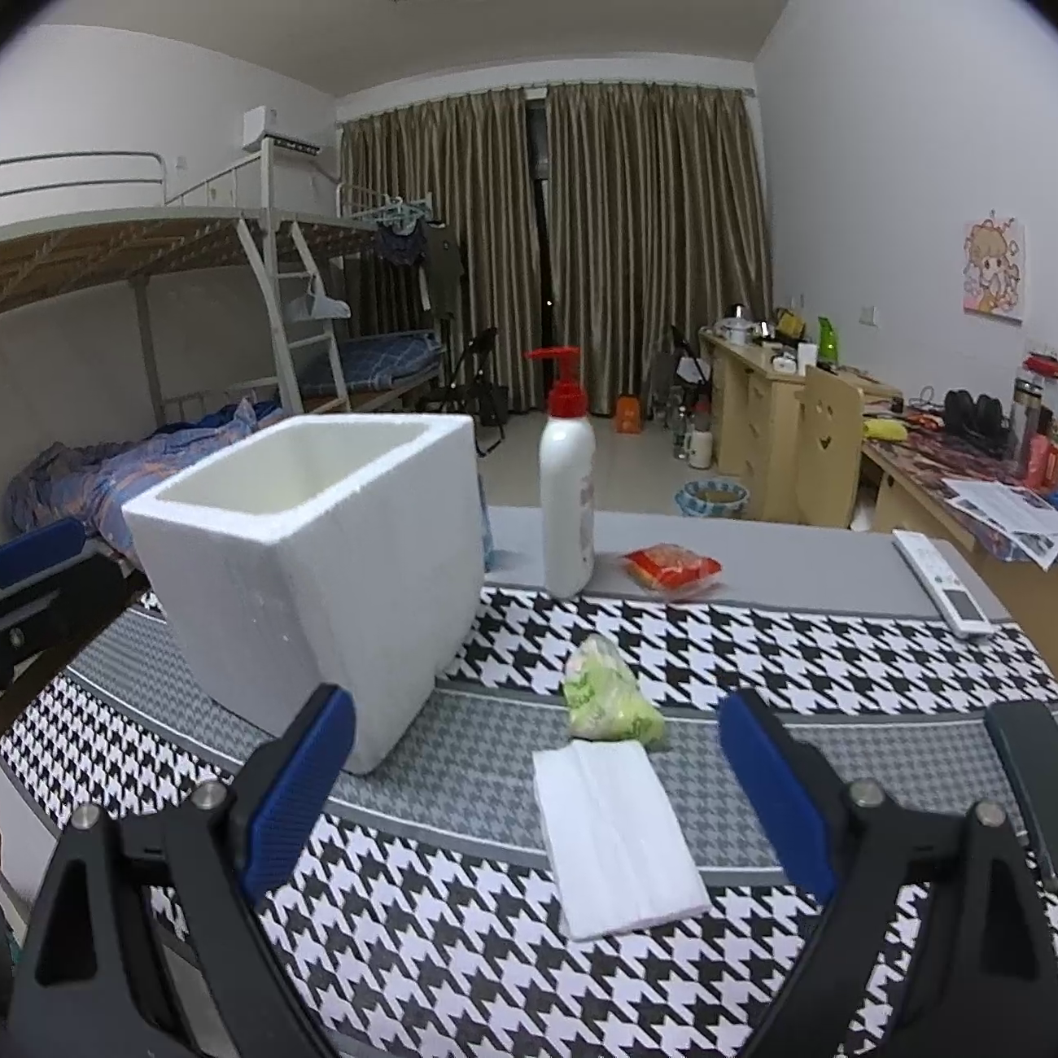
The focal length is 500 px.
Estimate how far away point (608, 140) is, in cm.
269.7
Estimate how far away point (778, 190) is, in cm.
244.8
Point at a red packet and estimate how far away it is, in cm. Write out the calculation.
Pixel: (671, 568)
Edge pixels: (625, 555), (713, 582)
Apparent size = √((713 − 625)² + (582 − 555)²) = 92 px
Physical size ≈ 8.2 cm
Depth = focal length × physical size ÷ apparent size = 500 × 8.2 ÷ 92 = 44.6 cm
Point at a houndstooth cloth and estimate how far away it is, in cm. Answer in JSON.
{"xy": [820, 652], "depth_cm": 33.5}
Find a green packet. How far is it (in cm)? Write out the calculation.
Pixel: (609, 692)
Edge pixels: (568, 729), (638, 682)
Apparent size = √((638 − 568)² + (729 − 682)²) = 84 px
Physical size ≈ 4.9 cm
Depth = focal length × physical size ÷ apparent size = 500 × 4.9 ÷ 84 = 29.2 cm
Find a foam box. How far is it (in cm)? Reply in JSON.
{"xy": [324, 570], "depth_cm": 20.5}
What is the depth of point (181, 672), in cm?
33.1
